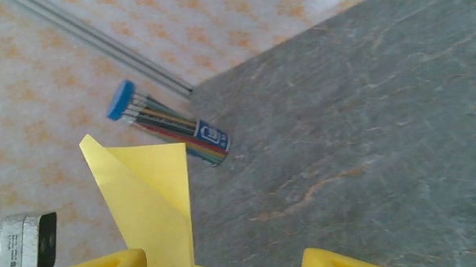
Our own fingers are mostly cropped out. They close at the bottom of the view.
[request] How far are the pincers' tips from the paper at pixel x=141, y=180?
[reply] About 16.3 centimetres straight-line.
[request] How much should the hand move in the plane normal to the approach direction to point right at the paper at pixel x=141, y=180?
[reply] Move the gripper 6.4 centimetres left and 5.8 centimetres down.
